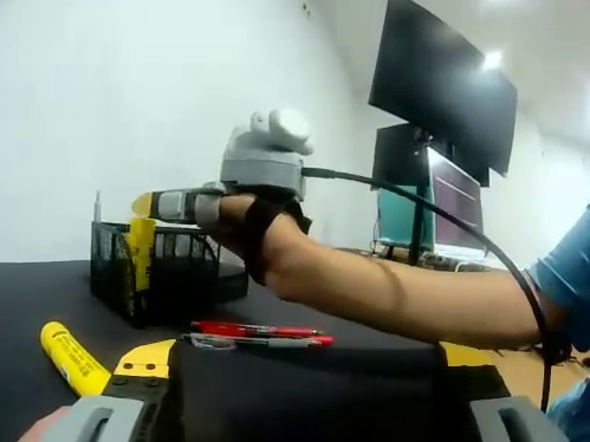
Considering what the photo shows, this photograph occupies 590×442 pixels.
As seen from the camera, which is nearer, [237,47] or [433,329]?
[433,329]

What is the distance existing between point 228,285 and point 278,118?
0.269 meters

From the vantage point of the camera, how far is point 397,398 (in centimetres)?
14.2

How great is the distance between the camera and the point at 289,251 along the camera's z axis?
18.8cm

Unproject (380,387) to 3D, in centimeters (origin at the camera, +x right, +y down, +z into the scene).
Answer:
(6.9, 13.4, 16.1)

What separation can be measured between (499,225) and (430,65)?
1880mm

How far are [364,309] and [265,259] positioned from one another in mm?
86

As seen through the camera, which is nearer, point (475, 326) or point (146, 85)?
point (475, 326)

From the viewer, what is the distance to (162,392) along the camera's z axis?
0.063 metres

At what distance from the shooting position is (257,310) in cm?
33.7

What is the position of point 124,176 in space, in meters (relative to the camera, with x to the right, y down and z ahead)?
(-0.407, -0.111, 0.491)

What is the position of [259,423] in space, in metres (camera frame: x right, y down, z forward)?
(-0.023, 0.121, 0.113)

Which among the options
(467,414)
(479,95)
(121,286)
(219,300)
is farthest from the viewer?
(479,95)

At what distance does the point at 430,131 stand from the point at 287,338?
0.562 meters

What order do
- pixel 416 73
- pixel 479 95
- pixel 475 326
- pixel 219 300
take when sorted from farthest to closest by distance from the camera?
pixel 479 95 → pixel 416 73 → pixel 219 300 → pixel 475 326

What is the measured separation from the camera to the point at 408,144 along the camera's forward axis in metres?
0.994

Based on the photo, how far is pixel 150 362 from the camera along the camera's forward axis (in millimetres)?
80

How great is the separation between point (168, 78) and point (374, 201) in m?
1.967

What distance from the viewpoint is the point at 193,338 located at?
0.671 feet

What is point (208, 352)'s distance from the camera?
7.60 inches

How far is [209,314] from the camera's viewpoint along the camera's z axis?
286 millimetres

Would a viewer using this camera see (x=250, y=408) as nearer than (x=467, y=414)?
No

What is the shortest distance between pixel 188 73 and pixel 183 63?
0.129ft
